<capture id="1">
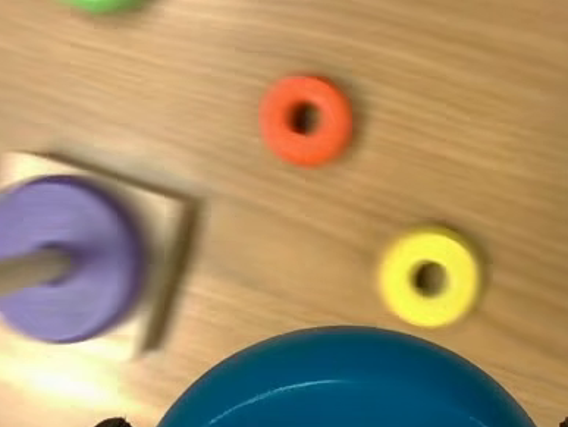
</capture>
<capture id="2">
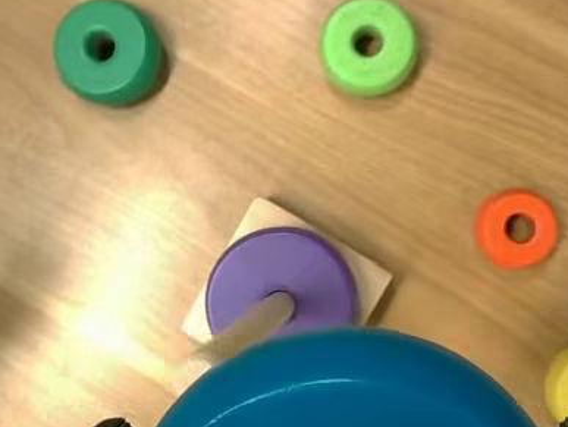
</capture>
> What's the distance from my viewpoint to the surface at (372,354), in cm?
I'd say 8 centimeters.
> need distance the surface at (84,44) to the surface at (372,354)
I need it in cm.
Just about 29 centimeters.
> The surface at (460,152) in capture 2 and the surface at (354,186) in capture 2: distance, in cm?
My estimate is 6 centimeters.
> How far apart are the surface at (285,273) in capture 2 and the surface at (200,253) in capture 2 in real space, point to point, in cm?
Straight line: 7 centimeters.
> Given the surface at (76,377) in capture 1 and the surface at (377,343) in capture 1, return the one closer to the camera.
The surface at (377,343) in capture 1 is closer to the camera.
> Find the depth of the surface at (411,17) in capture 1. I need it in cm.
Approximately 28 centimeters.
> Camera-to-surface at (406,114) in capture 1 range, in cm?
Around 28 centimeters.
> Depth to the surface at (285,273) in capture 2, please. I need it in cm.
Maybe 28 centimeters.
